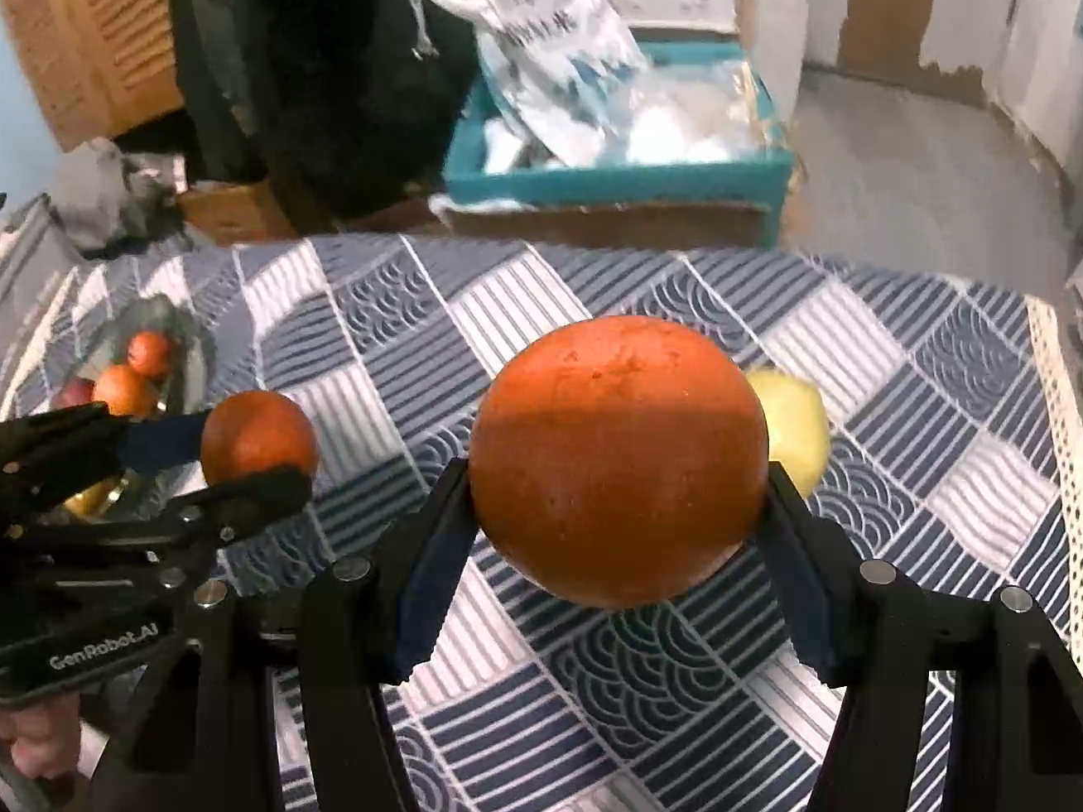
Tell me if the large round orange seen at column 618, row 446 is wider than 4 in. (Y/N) N.
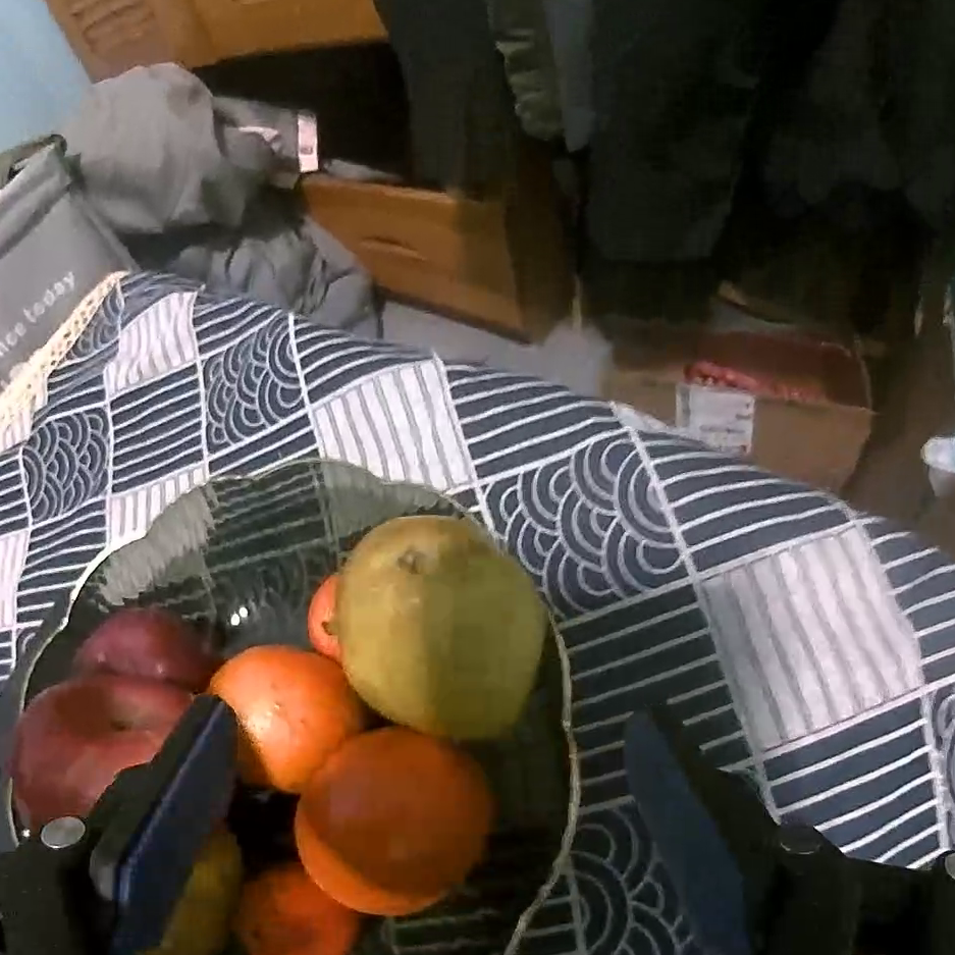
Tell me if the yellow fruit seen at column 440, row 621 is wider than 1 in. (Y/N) Y.
